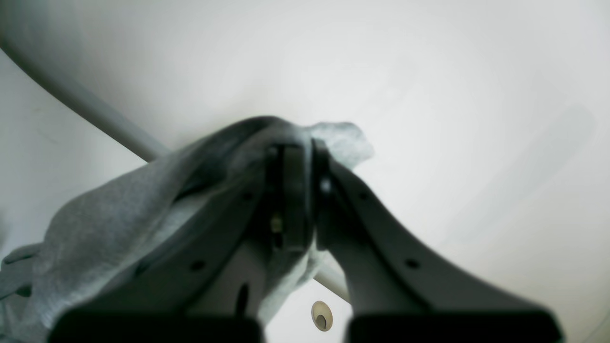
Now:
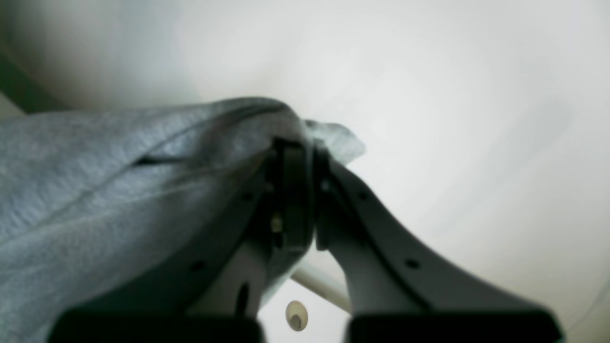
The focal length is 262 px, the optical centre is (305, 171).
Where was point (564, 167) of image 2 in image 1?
[598, 172]
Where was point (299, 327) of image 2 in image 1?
[325, 328]
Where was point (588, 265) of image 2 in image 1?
out of view
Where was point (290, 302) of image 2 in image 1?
[315, 302]
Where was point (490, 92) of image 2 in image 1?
[527, 95]
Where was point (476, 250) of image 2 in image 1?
[505, 256]
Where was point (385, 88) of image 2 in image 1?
[424, 90]
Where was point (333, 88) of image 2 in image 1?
[372, 88]
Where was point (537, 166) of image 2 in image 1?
[571, 171]
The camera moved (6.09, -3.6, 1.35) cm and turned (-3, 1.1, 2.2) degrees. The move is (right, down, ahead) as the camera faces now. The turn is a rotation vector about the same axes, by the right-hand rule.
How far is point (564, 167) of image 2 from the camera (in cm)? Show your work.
Match in image 1: (598, 172)
Lens distortion: too large to triangulate
Depth by eye ≈ 47.2 cm
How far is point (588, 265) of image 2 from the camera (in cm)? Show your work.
Match in image 1: out of view, so can't triangulate
Depth by eye ≈ 58.1 cm
